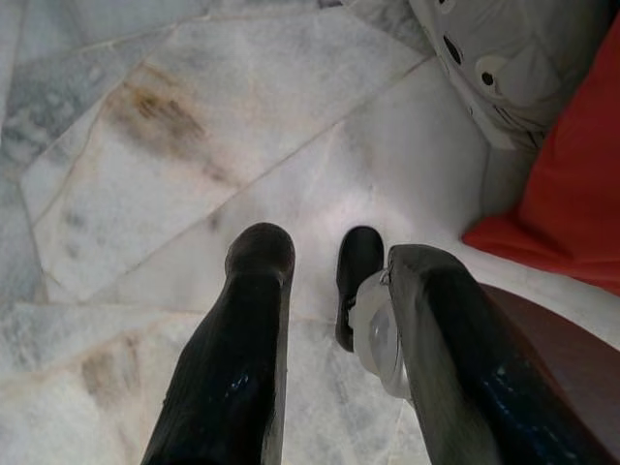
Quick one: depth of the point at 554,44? Roughly 39.6 cm from the viewpoint.
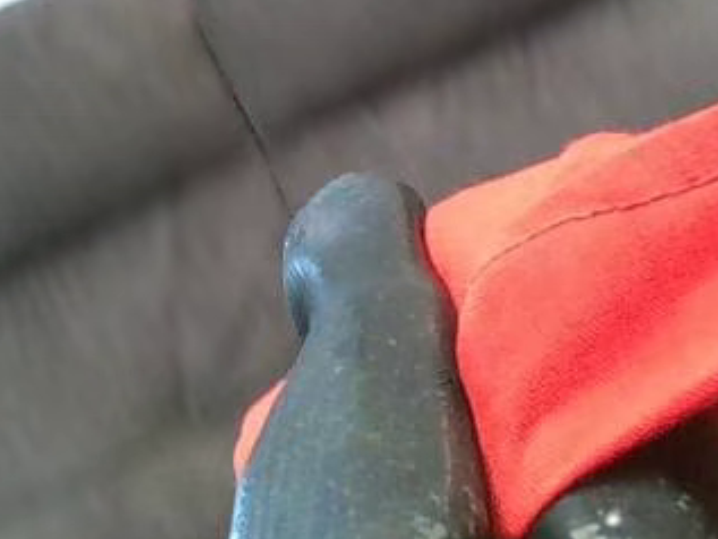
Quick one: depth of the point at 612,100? Roughly 68.4 cm from the viewpoint.
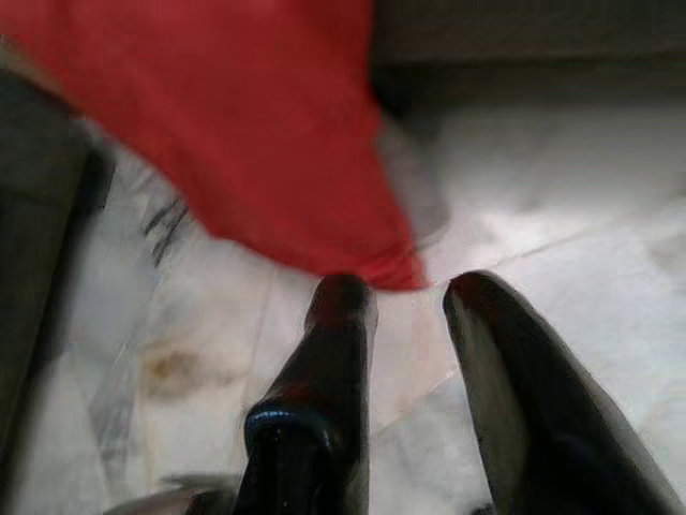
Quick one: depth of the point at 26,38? Roughly 34.4 cm from the viewpoint.
